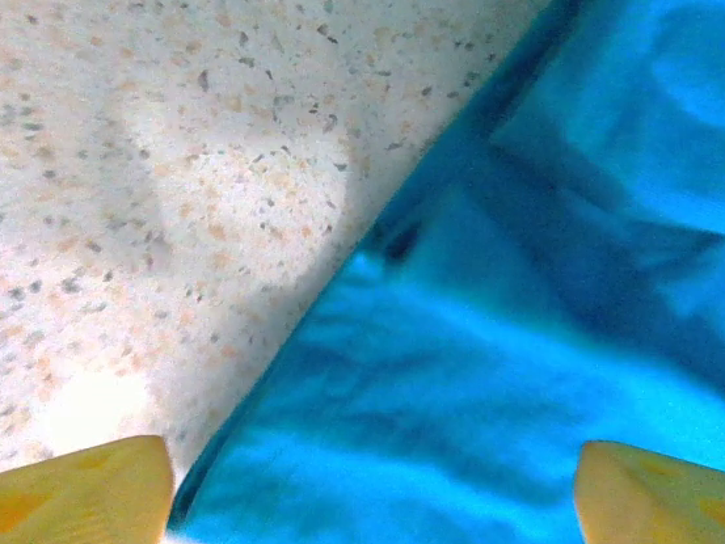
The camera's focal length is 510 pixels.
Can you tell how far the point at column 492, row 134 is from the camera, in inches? 4.6 in.
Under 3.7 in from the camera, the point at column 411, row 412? No.
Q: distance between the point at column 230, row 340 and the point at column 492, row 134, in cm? 8.0 cm.
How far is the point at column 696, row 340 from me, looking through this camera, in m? 0.134 m.
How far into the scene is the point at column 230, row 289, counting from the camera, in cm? 12.5 cm.
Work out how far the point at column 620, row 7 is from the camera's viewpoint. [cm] 9.9 cm.
